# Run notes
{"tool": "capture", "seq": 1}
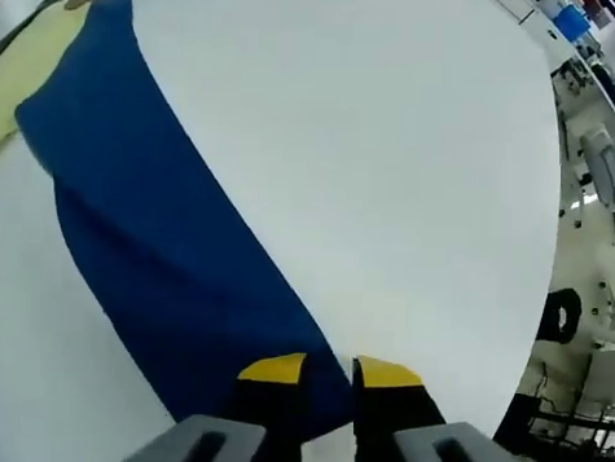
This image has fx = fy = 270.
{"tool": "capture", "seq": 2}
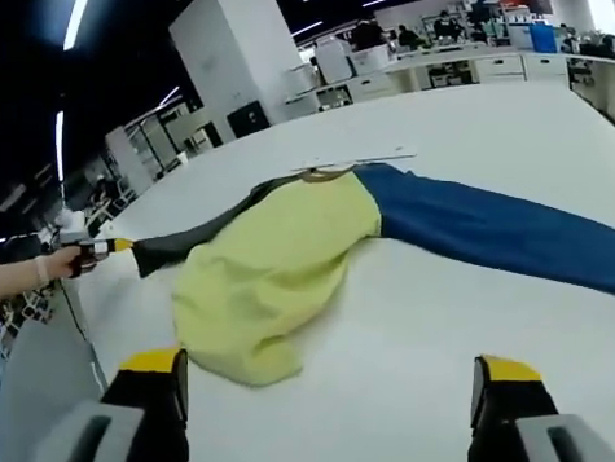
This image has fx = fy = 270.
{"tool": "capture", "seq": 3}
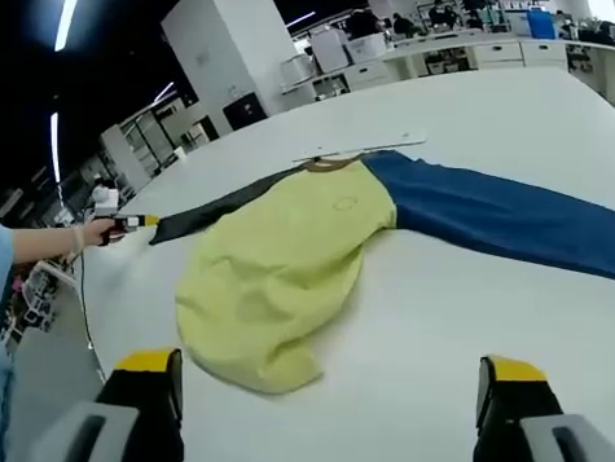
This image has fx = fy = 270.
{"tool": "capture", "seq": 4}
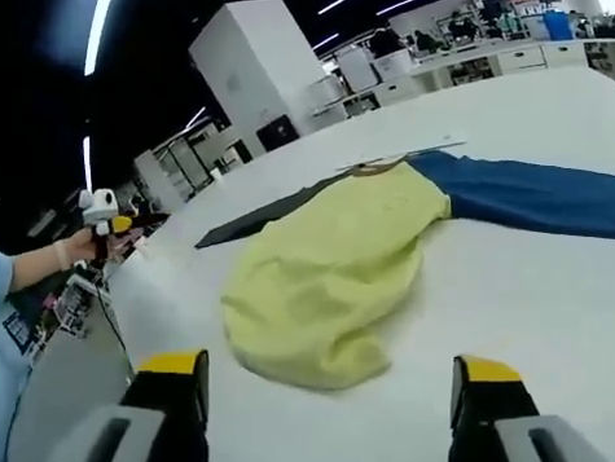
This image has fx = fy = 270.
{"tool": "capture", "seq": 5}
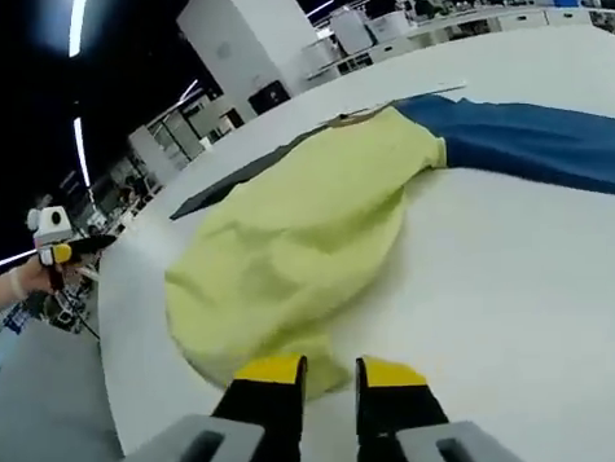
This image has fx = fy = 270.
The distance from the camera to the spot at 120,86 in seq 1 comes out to 5 inches.
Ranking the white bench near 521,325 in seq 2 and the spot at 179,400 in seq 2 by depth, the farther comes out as the white bench near 521,325 in seq 2.
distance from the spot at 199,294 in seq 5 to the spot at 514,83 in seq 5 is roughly 17 inches
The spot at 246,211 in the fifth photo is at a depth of 12 inches.
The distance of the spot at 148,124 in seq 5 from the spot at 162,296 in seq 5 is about 247 inches.
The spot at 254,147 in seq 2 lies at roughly 41 inches from the camera.
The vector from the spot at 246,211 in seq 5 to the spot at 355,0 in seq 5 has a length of 241 inches.
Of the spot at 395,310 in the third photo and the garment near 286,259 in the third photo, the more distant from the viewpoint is the garment near 286,259 in the third photo.
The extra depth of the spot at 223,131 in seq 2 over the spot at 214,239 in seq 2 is 115 inches.
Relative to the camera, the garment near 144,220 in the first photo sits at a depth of 5 inches.
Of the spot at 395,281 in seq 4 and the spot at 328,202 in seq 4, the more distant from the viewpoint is the spot at 328,202 in seq 4.
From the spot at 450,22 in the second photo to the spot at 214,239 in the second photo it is 248 inches.
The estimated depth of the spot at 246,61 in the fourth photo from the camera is 106 inches.
